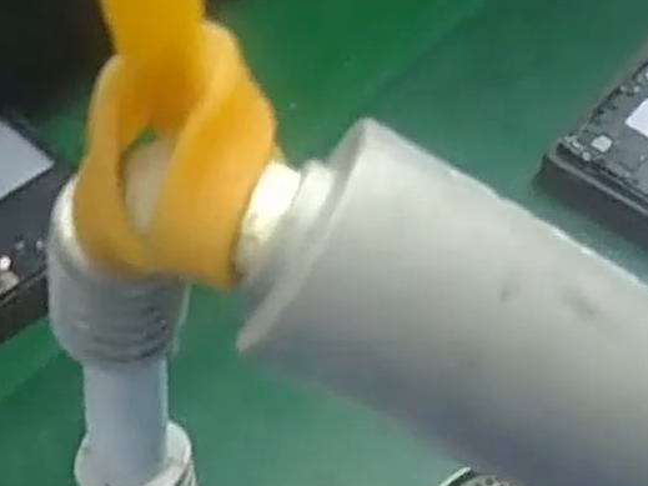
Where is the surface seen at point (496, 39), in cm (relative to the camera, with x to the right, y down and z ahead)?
(9.8, -11.5, 53.0)

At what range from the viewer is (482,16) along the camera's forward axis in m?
0.54

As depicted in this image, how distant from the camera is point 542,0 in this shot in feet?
1.80

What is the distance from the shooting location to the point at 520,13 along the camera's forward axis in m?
0.54

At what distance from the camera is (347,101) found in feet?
1.68

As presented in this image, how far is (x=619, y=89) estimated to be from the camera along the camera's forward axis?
474 millimetres

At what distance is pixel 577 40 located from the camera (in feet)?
1.71

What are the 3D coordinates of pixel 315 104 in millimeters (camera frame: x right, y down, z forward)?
(-3, -73, 511)

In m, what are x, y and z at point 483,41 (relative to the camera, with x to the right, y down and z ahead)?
(0.091, -0.114, 0.530)

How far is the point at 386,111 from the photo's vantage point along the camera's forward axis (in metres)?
0.51

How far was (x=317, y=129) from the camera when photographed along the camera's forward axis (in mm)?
503

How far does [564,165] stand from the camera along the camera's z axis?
449 millimetres
